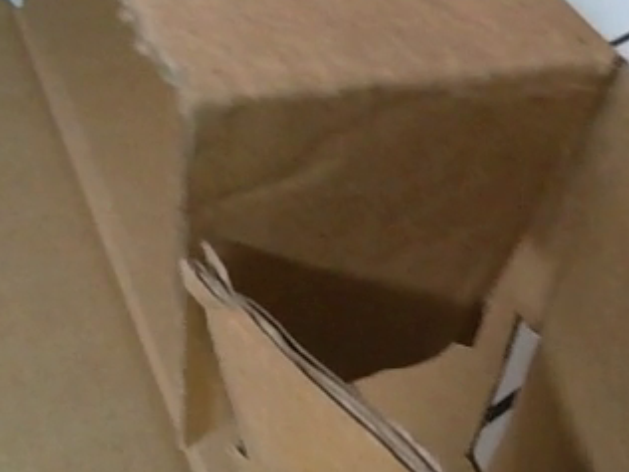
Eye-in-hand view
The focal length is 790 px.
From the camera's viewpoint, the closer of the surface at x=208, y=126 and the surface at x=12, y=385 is the surface at x=208, y=126.
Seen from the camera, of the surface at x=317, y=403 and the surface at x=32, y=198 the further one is the surface at x=32, y=198.
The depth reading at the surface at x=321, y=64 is 72 mm.
